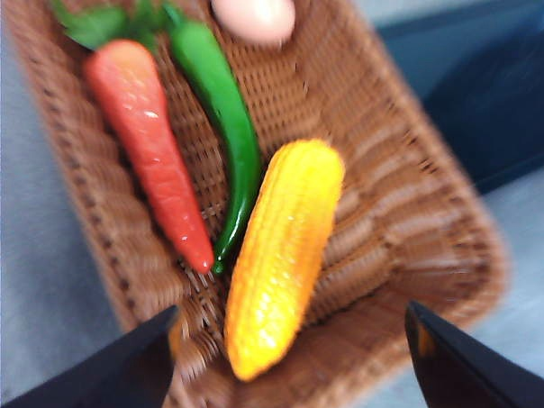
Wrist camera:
To close up the packing gap between the gripper and the carrot seen at (149, 154), which direction should the carrot seen at (149, 154) be pushed, as seen from the camera, right or left?
a) right
b) left
a
In a NumPy image array indexed as img[row, col] with row 0 at the top, is the row index of the pale pinkish egg seen at (254, 17) larger than that of the green chili pepper seen at (221, 117)?
a) yes
b) no
b
If a wipe transition reveals the image starting from the left edge, is the gripper revealed before or after the carrot seen at (149, 154)?
a) before
b) after
b
